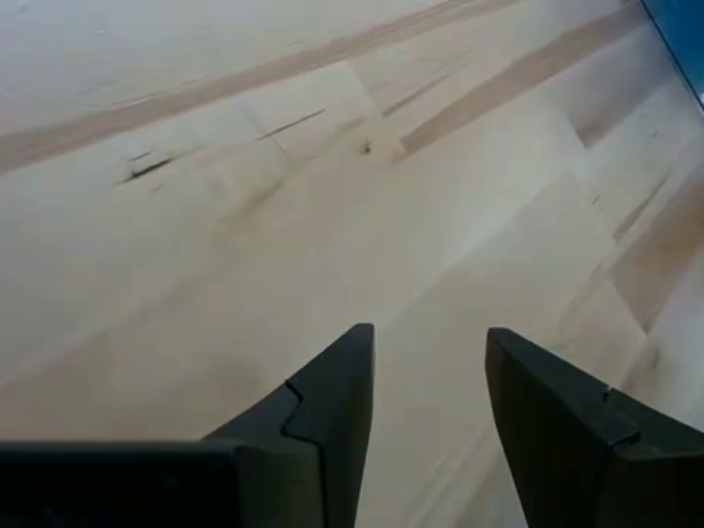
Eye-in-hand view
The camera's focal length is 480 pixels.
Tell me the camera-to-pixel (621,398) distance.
approx. 6.8 cm
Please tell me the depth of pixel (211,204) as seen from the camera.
approx. 14.2 cm
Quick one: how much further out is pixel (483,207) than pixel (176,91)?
approx. 4.7 cm
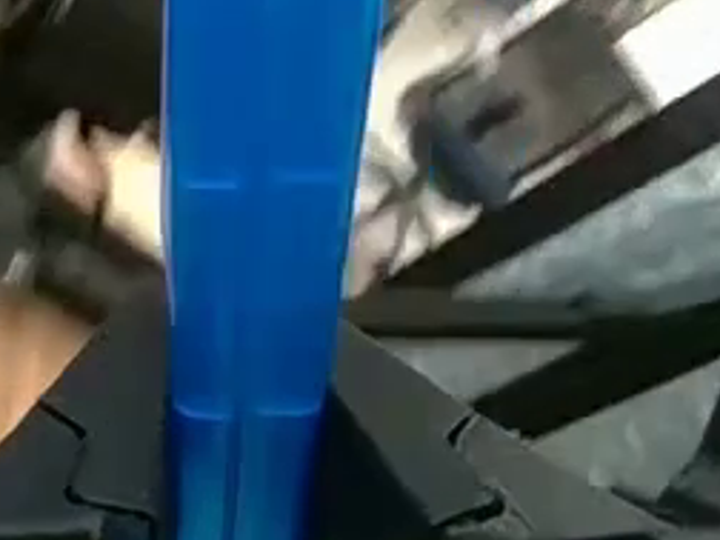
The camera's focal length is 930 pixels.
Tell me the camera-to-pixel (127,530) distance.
approx. 5.8 cm
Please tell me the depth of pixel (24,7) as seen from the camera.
approx. 34.5 cm
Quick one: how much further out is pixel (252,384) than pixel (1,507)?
approx. 2.1 cm
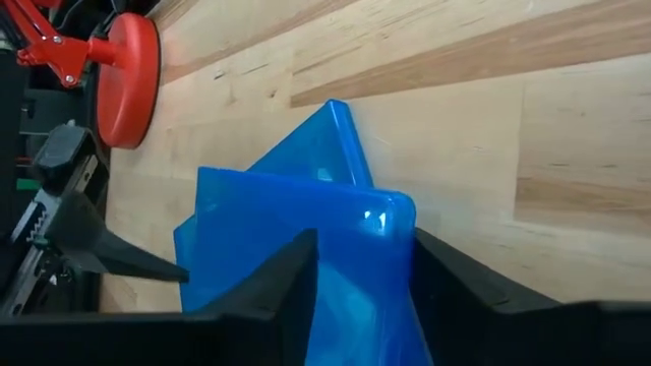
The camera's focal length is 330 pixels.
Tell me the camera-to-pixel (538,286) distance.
approx. 9.0 cm
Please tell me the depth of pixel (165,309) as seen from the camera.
approx. 28.0 cm
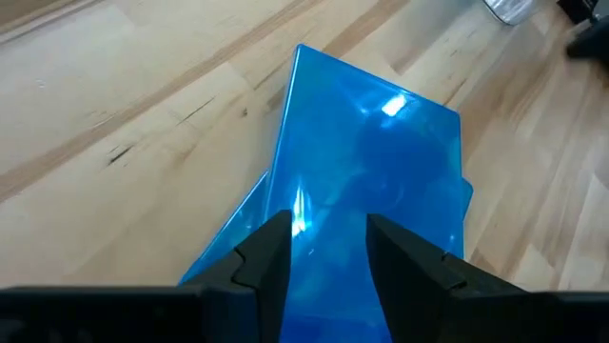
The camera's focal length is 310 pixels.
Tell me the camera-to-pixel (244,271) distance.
approx. 6.4 cm
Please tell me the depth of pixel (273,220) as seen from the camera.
approx. 9.5 cm
